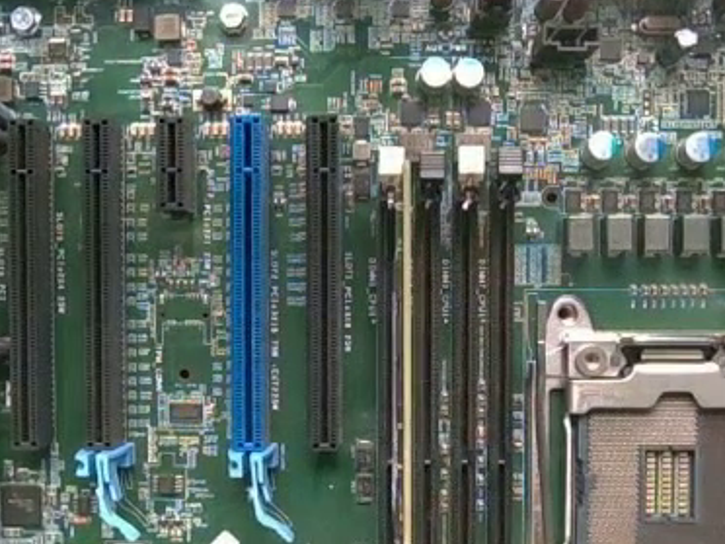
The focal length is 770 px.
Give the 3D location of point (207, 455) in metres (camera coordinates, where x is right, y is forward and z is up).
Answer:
(-0.044, 0.216, -0.052)

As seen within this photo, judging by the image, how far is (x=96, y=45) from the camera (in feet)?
0.73

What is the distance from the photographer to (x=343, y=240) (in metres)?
0.22

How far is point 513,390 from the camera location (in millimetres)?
214

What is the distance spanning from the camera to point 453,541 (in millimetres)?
210

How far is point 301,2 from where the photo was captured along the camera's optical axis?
0.727ft

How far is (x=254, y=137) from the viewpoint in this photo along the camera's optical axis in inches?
8.25

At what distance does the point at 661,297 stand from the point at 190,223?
13.5 cm

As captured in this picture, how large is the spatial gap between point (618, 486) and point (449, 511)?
0.157ft

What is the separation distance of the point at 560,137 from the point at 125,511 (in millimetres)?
163

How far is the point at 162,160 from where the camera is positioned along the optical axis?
0.21 meters

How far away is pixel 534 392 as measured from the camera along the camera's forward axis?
21.3cm

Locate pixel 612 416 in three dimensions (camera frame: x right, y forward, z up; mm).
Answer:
(70, 211, -40)

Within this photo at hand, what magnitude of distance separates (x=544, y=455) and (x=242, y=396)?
84 mm
